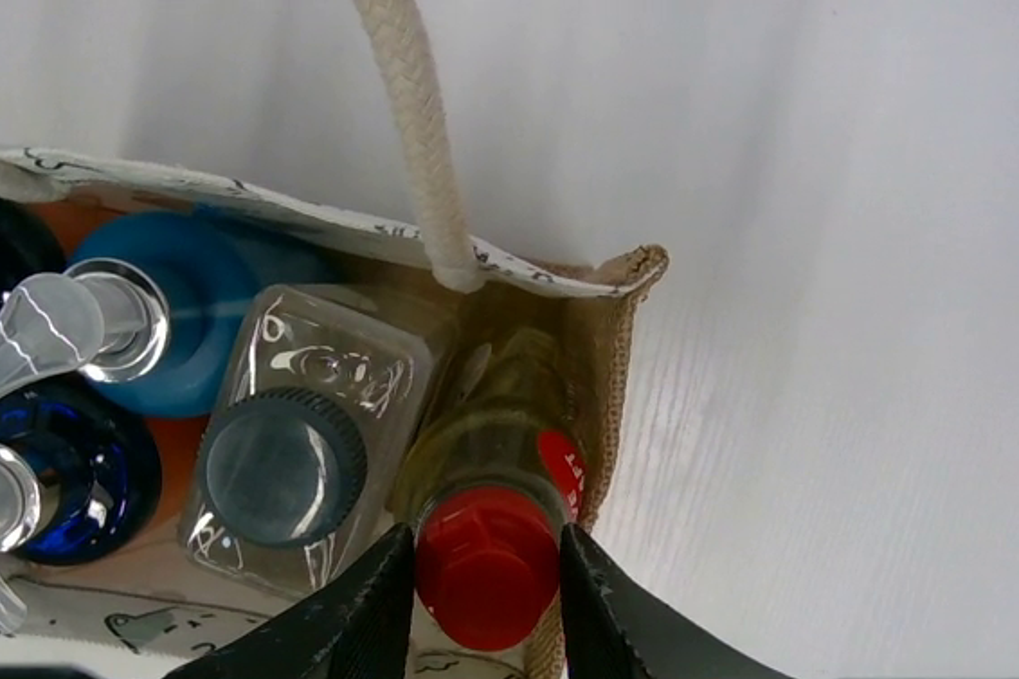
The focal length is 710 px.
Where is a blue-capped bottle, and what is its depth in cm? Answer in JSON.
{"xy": [148, 305], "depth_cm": 16.2}
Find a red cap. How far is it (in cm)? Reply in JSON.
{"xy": [488, 548], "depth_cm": 13.1}
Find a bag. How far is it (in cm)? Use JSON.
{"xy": [144, 602], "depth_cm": 20.1}
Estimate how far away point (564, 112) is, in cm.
30.5
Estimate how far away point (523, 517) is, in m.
0.136
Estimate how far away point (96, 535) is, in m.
0.198
